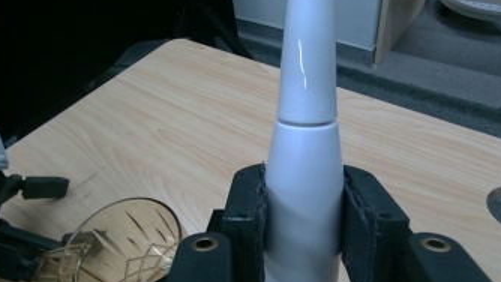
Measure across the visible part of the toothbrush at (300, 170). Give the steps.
Real span ≈ 2.1 cm
Endpoints: (266, 170), (342, 171)
Span in pixels = √((342 − 266)² + (171 − 170)²) = 76 px
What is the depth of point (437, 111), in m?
1.18
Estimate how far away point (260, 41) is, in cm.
158.4
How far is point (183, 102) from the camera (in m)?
0.45
